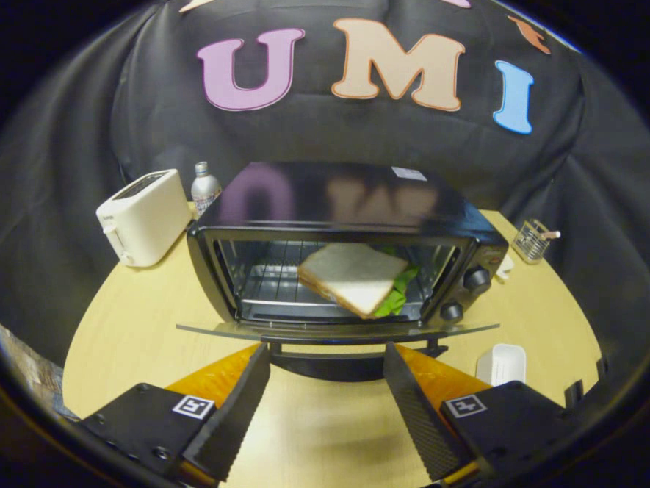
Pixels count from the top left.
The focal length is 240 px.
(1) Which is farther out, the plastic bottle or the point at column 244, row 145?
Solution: the point at column 244, row 145
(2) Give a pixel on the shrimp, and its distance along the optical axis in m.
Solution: I'd need a view that shows the shrimp, and this one doesn't.
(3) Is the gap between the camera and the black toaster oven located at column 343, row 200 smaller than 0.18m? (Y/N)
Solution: N
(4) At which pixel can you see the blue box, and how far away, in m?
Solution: I'd need a view that shows the blue box, and this one doesn't.
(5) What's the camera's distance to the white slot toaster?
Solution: 0.367m
